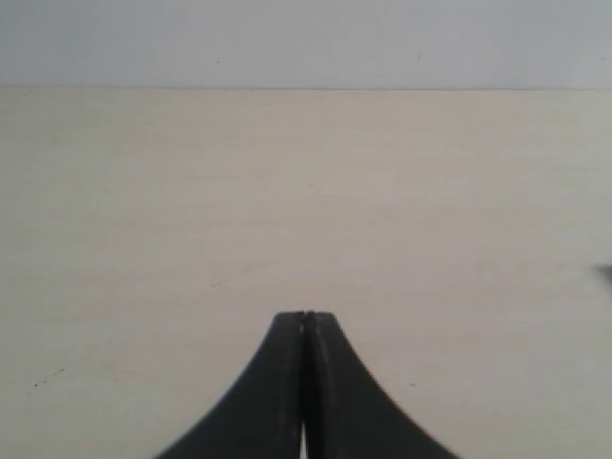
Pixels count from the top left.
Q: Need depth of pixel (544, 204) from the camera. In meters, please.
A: 0.474
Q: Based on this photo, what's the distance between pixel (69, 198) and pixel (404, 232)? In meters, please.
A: 0.290
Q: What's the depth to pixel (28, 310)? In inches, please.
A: 14.0
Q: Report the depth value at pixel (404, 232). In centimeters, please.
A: 43.6
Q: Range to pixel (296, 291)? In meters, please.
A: 0.377
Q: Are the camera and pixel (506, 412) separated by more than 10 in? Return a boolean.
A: True
